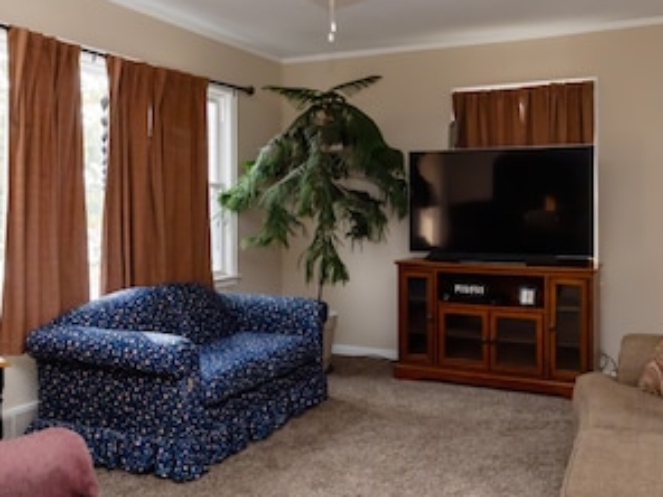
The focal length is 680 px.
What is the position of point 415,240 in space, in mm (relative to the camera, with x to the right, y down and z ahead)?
(605, -58, 4909)

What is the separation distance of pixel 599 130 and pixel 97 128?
3.31 m

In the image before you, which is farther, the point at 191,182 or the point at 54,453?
the point at 191,182

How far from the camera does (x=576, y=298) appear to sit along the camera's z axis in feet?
14.2

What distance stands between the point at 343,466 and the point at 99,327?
1369 millimetres

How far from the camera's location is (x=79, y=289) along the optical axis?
11.9 ft

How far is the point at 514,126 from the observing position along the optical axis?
4.86 meters

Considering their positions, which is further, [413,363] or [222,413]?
[413,363]

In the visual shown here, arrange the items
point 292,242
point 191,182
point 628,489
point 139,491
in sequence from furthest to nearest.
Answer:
point 292,242, point 191,182, point 139,491, point 628,489

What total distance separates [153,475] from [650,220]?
3.56m

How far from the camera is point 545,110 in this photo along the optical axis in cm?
475

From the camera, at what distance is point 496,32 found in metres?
4.83

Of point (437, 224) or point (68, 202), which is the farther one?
point (437, 224)

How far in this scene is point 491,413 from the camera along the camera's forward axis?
3.98 meters

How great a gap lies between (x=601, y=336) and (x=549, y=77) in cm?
186

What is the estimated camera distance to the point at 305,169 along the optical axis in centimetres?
459

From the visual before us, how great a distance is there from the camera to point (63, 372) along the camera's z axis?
3.25 meters

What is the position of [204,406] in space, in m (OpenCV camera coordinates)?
(-0.57, 0.71, 3.10)

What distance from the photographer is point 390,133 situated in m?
5.36

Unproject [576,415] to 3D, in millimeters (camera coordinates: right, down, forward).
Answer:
(1002, 679, 2801)

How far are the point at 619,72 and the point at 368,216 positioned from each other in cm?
197

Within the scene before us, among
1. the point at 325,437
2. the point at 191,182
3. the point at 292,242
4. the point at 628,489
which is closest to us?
the point at 628,489

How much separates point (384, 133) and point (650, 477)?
382 cm
